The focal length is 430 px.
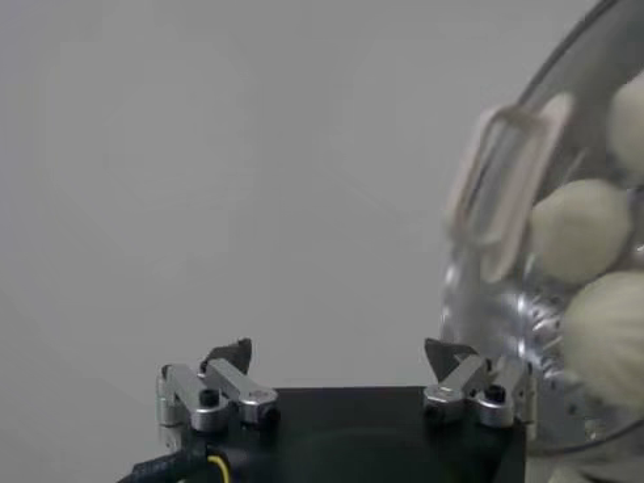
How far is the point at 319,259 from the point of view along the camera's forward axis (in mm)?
628

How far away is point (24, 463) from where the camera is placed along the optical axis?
0.65 meters

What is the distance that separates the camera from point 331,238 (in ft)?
2.06

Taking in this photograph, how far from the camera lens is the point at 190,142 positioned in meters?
0.61

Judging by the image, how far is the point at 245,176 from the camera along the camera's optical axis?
61.8cm

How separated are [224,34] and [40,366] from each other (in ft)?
1.84

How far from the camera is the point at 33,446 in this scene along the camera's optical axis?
64.6 centimetres

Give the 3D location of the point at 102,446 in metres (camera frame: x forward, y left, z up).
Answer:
(0.646, 0.336, -0.314)

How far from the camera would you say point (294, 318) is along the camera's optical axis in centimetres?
63.5

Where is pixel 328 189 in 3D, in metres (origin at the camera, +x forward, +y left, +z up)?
(0.620, -0.009, 0.074)

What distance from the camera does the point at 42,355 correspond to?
638mm

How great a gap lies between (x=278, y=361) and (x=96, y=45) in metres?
0.53

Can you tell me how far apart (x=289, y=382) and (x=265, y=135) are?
0.36m

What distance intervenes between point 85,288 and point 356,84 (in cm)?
49.2
